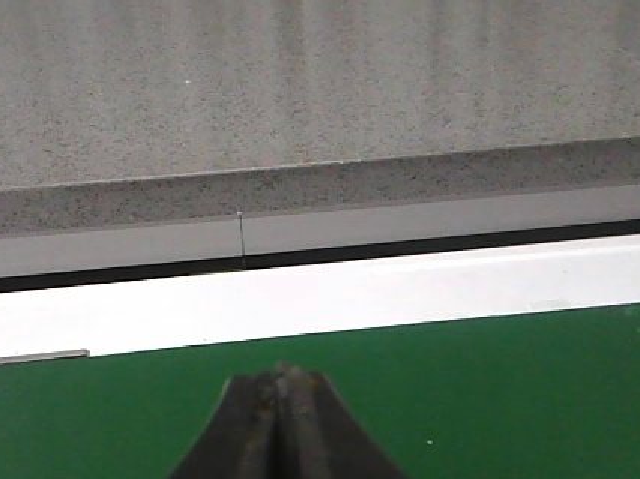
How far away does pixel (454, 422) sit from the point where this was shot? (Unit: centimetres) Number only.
38.2
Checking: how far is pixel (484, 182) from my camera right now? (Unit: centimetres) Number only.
59.8
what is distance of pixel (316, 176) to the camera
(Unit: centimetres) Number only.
57.2
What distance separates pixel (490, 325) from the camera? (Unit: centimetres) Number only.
44.6
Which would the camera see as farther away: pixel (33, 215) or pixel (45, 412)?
pixel (33, 215)
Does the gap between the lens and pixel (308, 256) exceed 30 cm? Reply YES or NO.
YES
